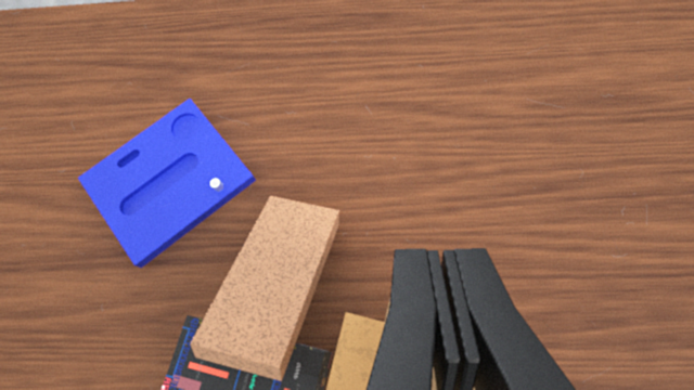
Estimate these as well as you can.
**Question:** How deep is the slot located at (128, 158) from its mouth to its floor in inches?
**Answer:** about 0.2 inches

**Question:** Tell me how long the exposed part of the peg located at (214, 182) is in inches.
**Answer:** about 0.4 inches

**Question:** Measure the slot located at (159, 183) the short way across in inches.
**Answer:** about 0.7 inches

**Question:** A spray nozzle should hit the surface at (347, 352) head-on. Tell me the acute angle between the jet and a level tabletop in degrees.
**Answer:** about 90 deg

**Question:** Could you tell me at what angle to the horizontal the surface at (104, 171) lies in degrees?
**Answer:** about 0 deg

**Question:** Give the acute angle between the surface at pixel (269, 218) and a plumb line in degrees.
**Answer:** about 63 deg

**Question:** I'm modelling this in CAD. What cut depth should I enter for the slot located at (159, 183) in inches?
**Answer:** about 0.2 inches

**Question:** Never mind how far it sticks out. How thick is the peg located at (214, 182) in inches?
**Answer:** about 0.3 inches

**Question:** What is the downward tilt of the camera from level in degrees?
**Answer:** about 70 deg

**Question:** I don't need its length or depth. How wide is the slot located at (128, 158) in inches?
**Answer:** about 0.3 inches

